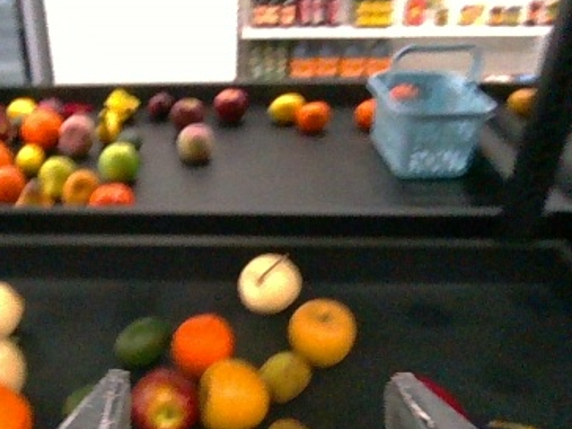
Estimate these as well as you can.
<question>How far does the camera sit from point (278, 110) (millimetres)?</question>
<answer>1767 mm</answer>
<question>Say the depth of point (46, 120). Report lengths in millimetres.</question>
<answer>1481 mm</answer>
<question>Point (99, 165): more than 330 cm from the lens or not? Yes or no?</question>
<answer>No</answer>
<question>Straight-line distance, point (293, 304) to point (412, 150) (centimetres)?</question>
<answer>60.5 cm</answer>
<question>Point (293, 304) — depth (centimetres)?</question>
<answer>97.9 cm</answer>
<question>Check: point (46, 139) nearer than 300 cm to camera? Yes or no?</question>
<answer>Yes</answer>
